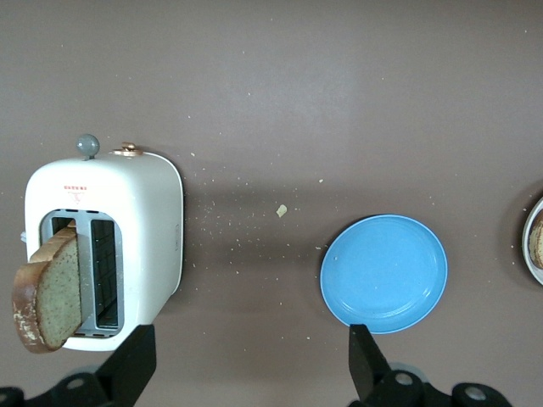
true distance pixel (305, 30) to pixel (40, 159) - 17.0 inches
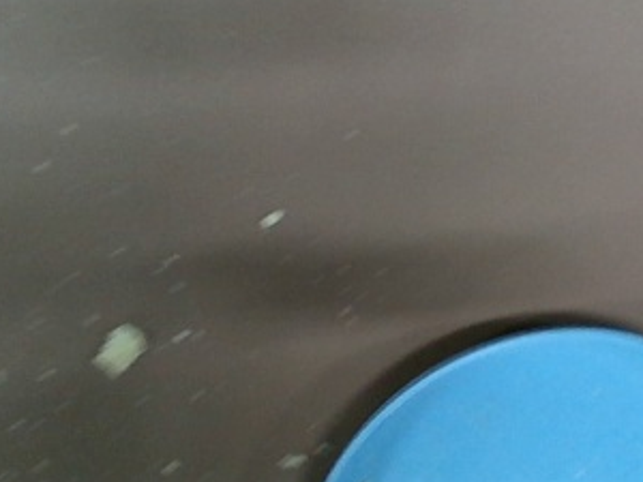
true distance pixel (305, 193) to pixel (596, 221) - 4.7 inches
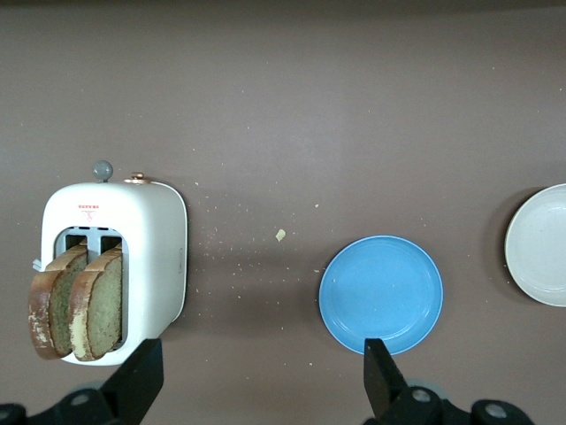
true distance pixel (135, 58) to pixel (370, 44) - 14.5 inches
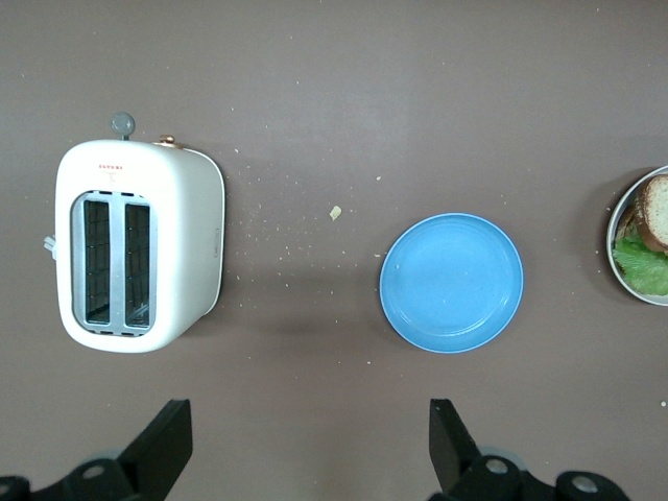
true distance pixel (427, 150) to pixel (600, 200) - 10.0 inches
